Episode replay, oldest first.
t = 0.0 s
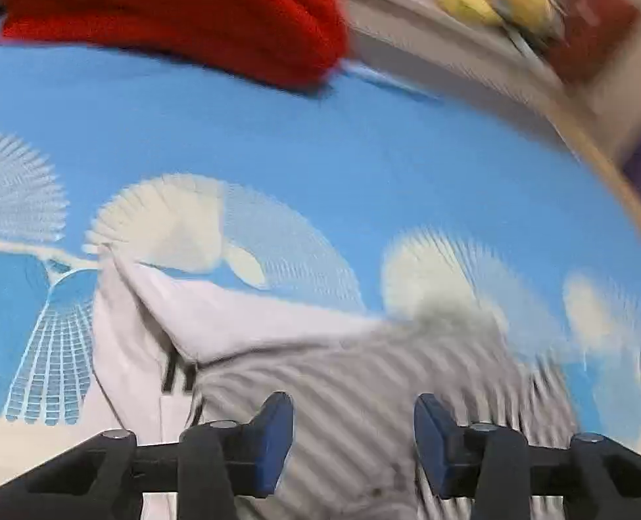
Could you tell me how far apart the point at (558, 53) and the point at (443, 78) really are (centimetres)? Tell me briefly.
Looks like 46.5 centimeters.
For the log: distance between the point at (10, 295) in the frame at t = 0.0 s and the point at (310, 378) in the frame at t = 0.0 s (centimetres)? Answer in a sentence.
They're about 25.8 centimeters apart.
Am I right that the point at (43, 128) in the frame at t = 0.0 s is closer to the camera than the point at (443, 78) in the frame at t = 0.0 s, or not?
yep
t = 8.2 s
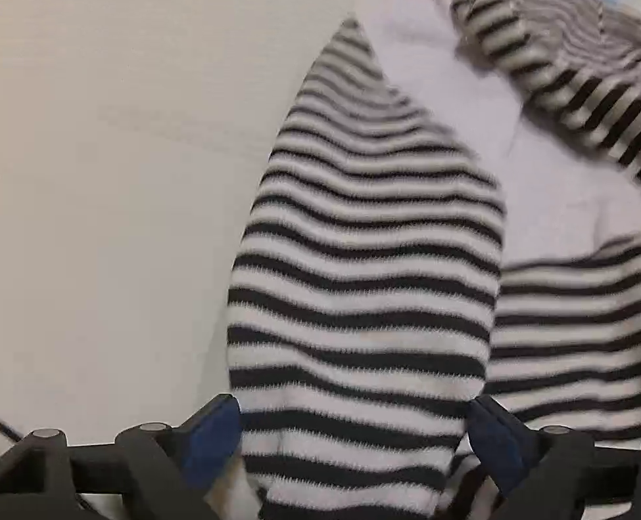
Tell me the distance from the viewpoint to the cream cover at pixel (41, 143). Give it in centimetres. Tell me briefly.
Looks like 22.8 centimeters.
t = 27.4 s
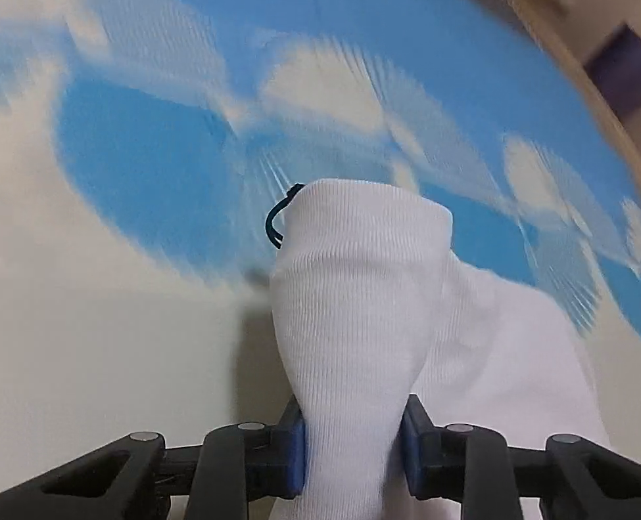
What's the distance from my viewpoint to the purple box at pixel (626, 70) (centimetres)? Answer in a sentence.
It's about 108.9 centimeters away.
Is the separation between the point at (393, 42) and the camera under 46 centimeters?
nope
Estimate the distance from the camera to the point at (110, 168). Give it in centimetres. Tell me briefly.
Estimated at 27.9 centimeters.
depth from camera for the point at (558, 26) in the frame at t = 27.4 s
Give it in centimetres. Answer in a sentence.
It's about 126.7 centimeters away.
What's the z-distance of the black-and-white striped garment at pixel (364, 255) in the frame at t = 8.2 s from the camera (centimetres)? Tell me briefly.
20.4 centimeters, roughly.
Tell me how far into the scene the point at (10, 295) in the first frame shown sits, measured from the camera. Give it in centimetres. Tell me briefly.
Roughly 34.3 centimeters from the viewpoint.
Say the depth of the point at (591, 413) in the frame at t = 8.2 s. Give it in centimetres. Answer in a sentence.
The point at (591, 413) in the frame at t = 8.2 s sits about 19.2 centimeters away.
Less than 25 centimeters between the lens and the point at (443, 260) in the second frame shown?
yep
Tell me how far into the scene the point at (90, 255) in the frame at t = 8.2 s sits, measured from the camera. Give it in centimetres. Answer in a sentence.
I'd estimate 20.4 centimeters.
